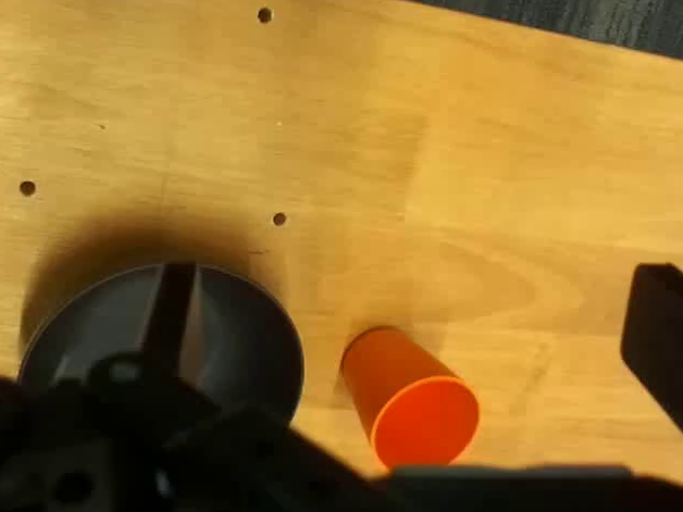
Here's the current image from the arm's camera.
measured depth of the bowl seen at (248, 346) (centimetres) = 53.4
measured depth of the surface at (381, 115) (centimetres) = 51.4
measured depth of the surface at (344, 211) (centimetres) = 53.3
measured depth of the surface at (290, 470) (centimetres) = 8.8
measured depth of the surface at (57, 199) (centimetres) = 46.5
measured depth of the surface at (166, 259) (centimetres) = 47.3
